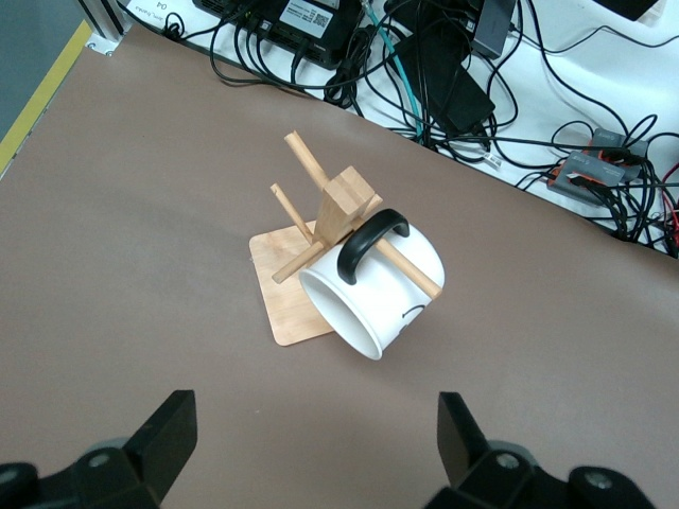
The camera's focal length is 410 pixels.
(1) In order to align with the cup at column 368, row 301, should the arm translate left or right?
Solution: Relative to the gripper, the cup at column 368, row 301 is on the right.
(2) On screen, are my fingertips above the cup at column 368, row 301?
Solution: No.
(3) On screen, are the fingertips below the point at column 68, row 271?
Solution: Yes.
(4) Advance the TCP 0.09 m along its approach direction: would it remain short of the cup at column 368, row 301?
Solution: yes
